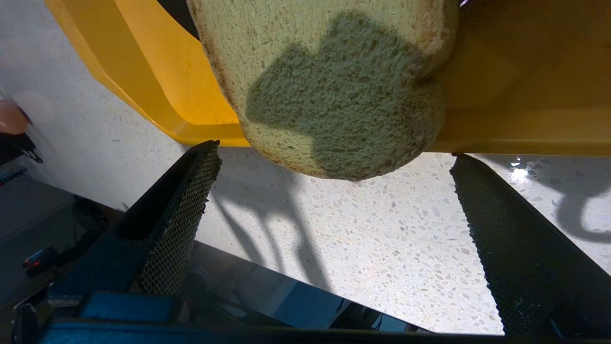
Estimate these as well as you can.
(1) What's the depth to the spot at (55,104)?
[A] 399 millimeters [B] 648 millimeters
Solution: A
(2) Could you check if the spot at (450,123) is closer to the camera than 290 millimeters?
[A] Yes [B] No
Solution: A
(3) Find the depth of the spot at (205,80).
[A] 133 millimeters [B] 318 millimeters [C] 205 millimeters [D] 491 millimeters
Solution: C
